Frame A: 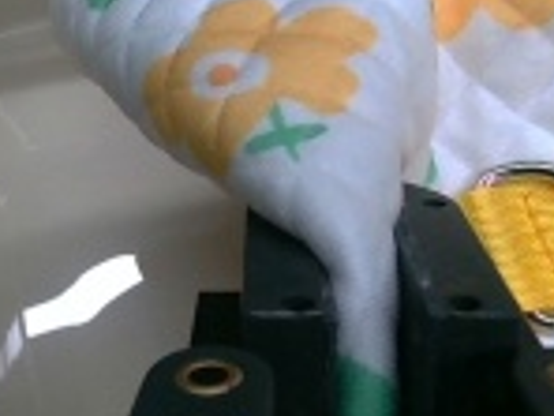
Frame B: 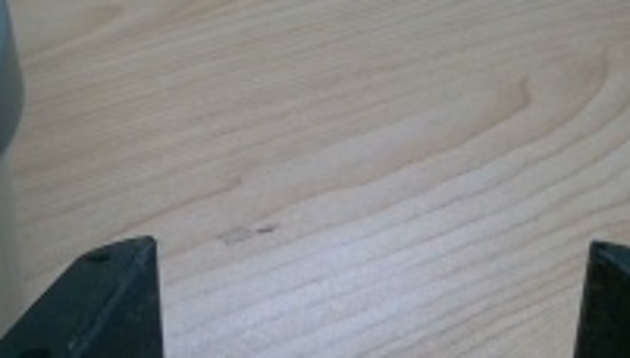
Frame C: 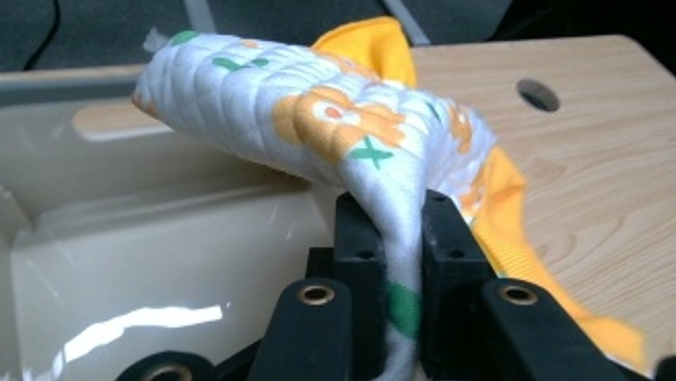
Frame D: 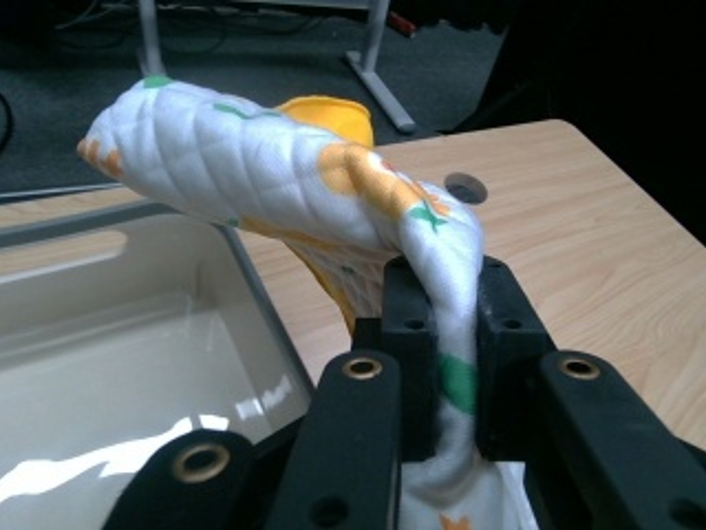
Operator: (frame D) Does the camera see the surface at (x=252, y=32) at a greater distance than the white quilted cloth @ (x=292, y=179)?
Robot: yes
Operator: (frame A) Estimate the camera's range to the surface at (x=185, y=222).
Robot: I'd say 0.211 m.
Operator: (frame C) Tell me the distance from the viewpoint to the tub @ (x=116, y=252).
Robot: Approximately 0.250 m.
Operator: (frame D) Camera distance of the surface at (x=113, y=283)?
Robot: 0.322 m from the camera.
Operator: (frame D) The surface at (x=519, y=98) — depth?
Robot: Close to 1.472 m.
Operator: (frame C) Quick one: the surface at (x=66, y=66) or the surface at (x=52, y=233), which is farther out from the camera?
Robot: It would be the surface at (x=66, y=66).
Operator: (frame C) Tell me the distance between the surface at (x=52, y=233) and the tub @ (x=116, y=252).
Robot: approx 0.035 m
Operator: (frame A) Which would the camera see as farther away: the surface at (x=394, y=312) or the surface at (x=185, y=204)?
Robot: It's the surface at (x=185, y=204).
